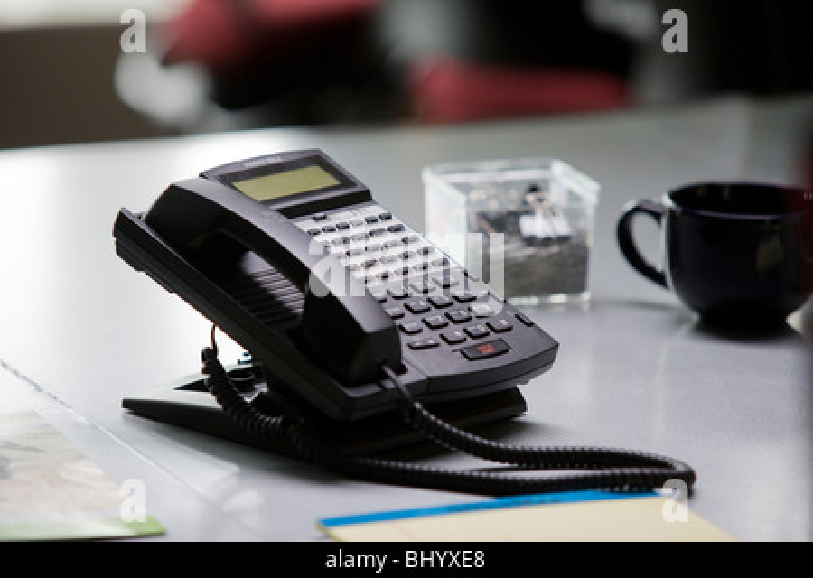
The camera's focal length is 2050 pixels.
Please report the distance between the lens and the telephone base at <340, 434>. Use a full sentence.
=> From the viewpoint of this photo, the telephone base at <340, 434> is 88.3 cm away.
Please report the distance between the lens and the coiled phone cord at <450, 438>. Use a full sentence.
=> From the viewpoint of this photo, the coiled phone cord at <450, 438> is 87.3 cm away.
Please report the distance between the lens and the spot at <87, 385>. Use a full sentence.
=> From the viewpoint of this photo, the spot at <87, 385> is 98.6 cm away.
Please report the distance between the lens and the black desk telephone at <347, 329>. Use a full sentence.
=> From the viewpoint of this photo, the black desk telephone at <347, 329> is 86.2 cm away.
Please report the distance between the lens and the telephone keypad at <414, 282>. Use a full sentence.
=> From the viewpoint of this photo, the telephone keypad at <414, 282> is 94.7 cm away.
